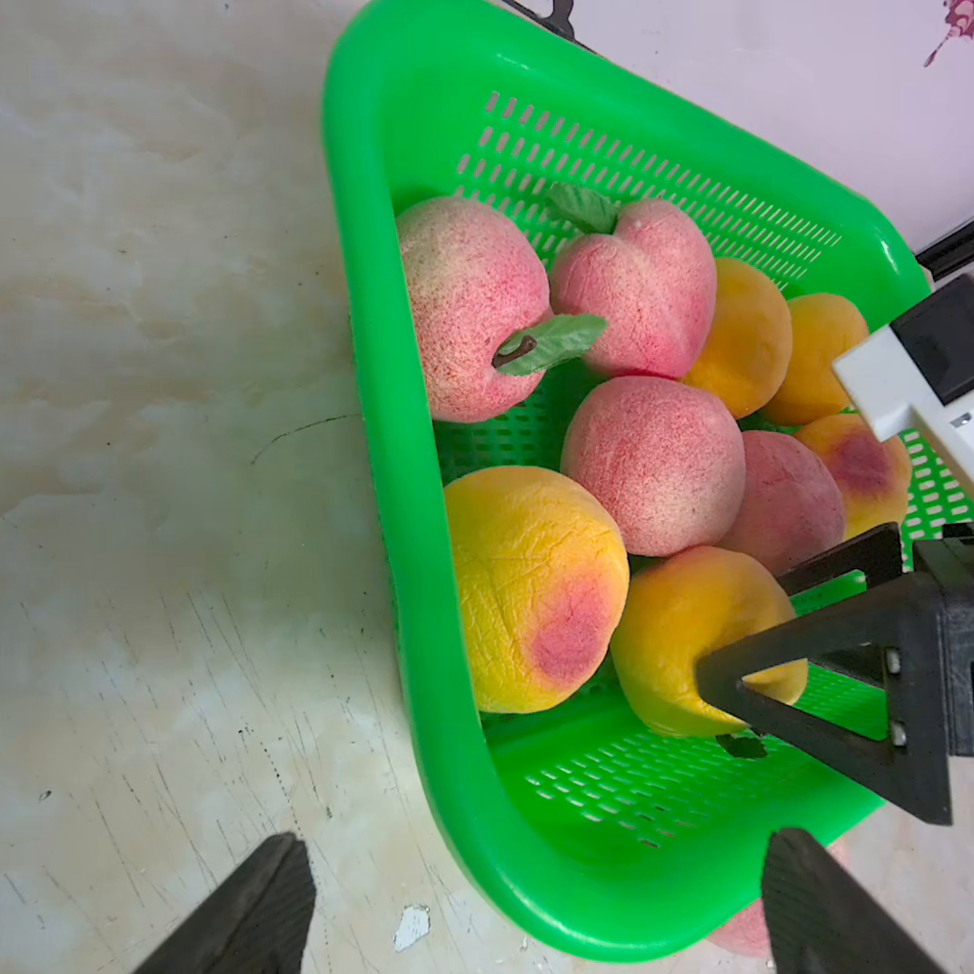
To be level with the green basket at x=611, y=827, the gripper must still advance 6 centimeters.
The sideways and vertical offset from the gripper's axis to the pink peach at x=653, y=437 is 5 centimeters to the right and 1 centimeter up.
The side of the gripper that the green basket is on is the right.
